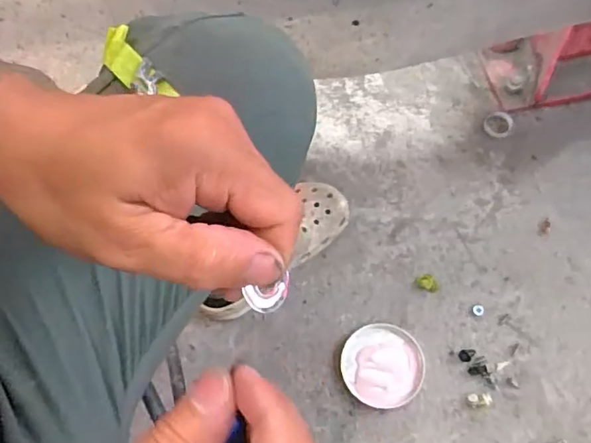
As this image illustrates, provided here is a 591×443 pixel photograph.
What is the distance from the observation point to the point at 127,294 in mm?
332

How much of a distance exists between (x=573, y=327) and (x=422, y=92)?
1.392 ft

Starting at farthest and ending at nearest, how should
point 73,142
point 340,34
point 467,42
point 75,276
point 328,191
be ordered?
1. point 328,191
2. point 467,42
3. point 340,34
4. point 75,276
5. point 73,142

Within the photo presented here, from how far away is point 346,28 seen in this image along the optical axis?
23.73 inches

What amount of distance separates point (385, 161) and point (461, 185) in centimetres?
12.2

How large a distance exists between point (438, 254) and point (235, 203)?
24.57 inches

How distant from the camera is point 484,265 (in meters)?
0.754

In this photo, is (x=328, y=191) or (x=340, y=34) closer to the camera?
(x=340, y=34)

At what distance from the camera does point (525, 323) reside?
28.18 inches

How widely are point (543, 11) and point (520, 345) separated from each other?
17.00 inches

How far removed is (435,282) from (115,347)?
1.697 feet

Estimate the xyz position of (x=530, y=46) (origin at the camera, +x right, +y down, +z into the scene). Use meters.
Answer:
(0.390, -0.289, 0.866)

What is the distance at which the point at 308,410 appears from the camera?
2.228 feet

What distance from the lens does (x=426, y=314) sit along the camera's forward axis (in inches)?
28.51

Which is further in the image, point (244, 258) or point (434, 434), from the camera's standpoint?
point (434, 434)

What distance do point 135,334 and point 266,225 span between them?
0.616ft

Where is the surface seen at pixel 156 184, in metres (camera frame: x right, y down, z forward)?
(-0.046, -0.012, 0.173)

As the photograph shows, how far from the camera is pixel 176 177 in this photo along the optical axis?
6.84 inches

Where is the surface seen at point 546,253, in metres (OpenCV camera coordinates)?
(0.363, 0.047, 0.758)

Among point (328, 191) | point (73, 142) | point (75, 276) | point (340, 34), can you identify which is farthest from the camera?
point (328, 191)

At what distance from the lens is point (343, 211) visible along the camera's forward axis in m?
0.743

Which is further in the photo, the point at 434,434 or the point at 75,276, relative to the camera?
the point at 434,434

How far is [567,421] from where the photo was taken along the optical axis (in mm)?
674
